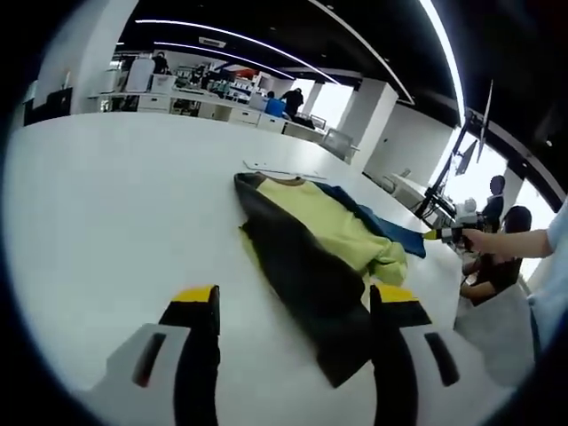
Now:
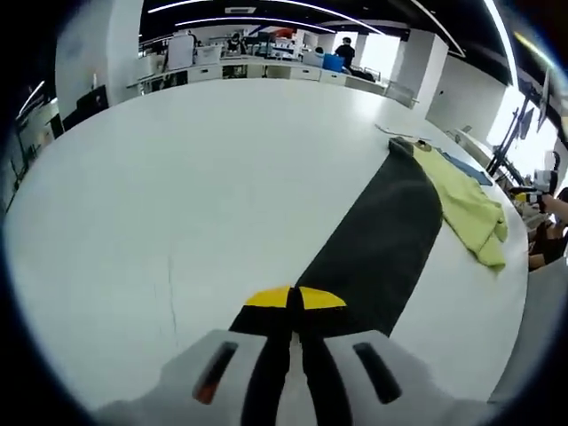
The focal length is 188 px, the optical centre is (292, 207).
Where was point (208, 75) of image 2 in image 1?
[156, 105]
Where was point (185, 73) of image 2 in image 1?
[138, 97]
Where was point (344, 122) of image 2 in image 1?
[200, 158]
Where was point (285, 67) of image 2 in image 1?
[228, 108]
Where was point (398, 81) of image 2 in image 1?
[341, 129]
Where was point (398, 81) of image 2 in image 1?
[342, 129]
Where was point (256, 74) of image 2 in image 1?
[207, 112]
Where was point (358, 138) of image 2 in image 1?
[194, 172]
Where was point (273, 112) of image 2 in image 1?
[144, 148]
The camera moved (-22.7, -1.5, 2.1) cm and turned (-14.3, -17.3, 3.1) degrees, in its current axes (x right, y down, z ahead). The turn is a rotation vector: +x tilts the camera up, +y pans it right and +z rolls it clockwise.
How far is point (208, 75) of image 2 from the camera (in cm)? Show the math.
Same point in image 1: (156, 105)
Lens distortion: too large to triangulate
Depth ≈ 144.9 cm
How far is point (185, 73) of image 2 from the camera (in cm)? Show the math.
Same point in image 1: (138, 97)
Lens distortion: too large to triangulate
Depth ≈ 135.3 cm
